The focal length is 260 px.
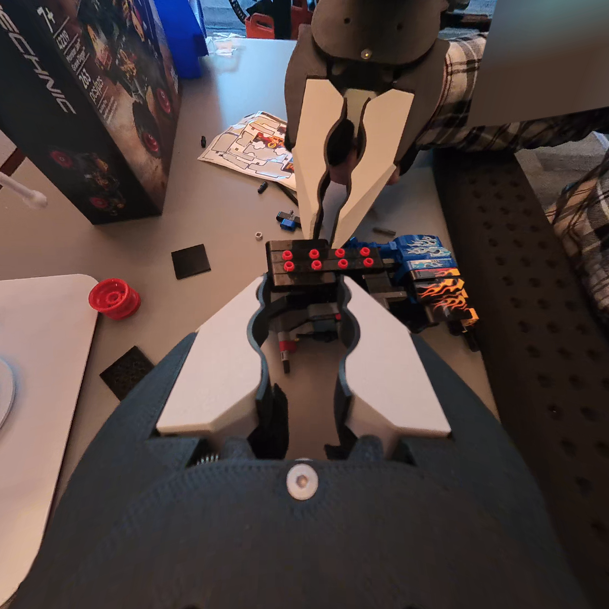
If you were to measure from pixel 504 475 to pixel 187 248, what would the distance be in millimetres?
273

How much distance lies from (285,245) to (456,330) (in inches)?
6.08

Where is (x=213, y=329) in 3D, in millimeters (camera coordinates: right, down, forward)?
(-33, 9, 94)

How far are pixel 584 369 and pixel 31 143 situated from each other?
45.4 cm

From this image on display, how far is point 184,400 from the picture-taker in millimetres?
69

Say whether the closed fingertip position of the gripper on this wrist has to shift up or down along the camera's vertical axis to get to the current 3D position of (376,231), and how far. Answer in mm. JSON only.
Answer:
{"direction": "up", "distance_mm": 63}

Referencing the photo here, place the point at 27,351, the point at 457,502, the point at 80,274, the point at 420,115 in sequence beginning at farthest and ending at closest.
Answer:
the point at 80,274, the point at 27,351, the point at 420,115, the point at 457,502

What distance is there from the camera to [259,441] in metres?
0.180

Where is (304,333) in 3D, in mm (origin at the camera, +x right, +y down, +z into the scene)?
(0, 21, 188)

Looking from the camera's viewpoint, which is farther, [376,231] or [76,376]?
[376,231]

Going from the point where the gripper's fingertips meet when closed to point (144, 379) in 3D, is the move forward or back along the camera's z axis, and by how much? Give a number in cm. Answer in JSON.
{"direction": "back", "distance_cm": 7.7}

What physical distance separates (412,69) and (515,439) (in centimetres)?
25.1

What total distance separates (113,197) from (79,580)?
293 mm

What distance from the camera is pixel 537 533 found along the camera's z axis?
1.81 inches

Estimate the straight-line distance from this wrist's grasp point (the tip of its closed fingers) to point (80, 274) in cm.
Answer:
22.7

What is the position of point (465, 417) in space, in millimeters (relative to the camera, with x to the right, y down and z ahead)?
(41, 29, 64)

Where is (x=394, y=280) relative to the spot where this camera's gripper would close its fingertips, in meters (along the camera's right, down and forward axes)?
(0.068, -0.003, 0.043)

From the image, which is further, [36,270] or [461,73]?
[36,270]

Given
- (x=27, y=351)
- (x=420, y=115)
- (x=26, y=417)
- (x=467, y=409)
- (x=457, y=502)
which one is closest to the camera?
(x=457, y=502)

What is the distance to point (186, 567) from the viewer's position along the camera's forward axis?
0.130 ft

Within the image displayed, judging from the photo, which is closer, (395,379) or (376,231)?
(395,379)

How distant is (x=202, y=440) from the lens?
0.061 m

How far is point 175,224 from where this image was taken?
272 mm

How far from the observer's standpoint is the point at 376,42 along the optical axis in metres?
0.145

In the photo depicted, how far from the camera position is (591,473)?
0.164 meters

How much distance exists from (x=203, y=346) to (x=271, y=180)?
262 millimetres

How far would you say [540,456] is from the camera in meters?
0.171
